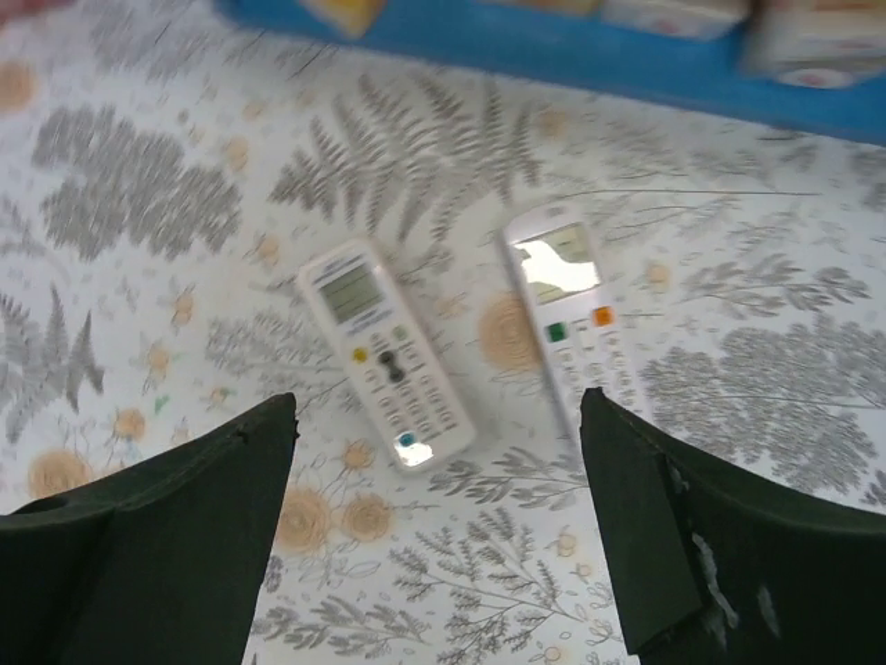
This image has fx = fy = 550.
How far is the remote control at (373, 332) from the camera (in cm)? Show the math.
Physical size: about 12.9 cm
Opposite edges: (330, 252), (443, 459)
Apparent size = sqrt((443 - 330)^2 + (459 - 252)^2) = 236 px
Depth = focal length * physical size / apparent size = 550 * 12.9 / 236 = 30.1 cm
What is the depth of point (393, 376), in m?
0.297
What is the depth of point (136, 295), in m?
0.321
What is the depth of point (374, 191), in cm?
31.5
